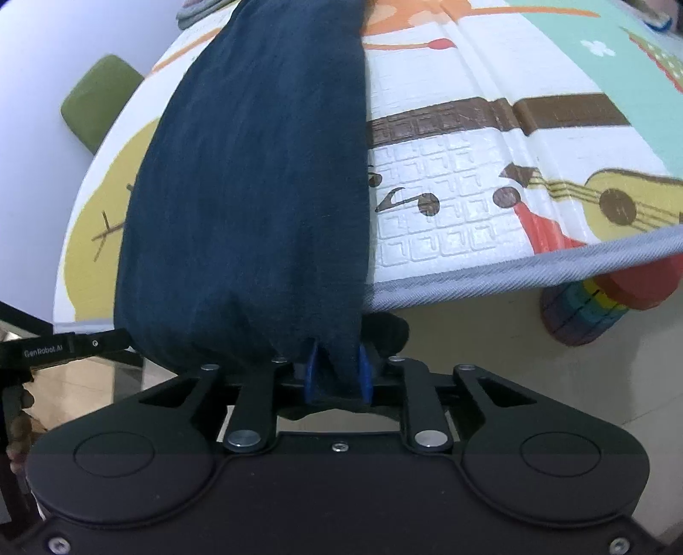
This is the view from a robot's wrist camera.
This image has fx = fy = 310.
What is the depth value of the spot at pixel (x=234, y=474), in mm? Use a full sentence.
The camera sees the spot at pixel (x=234, y=474) at a depth of 46 mm.

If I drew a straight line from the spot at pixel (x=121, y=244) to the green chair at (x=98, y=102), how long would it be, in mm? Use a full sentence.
The vector from the spot at pixel (x=121, y=244) to the green chair at (x=98, y=102) has a length of 1305 mm.

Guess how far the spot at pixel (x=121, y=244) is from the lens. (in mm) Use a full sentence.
The spot at pixel (x=121, y=244) lies at roughly 280 mm from the camera.

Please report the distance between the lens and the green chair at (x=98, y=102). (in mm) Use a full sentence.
The green chair at (x=98, y=102) appears at a camera distance of 971 mm.

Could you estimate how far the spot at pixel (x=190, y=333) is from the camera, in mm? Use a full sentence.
The spot at pixel (x=190, y=333) appears at a camera distance of 185 mm.

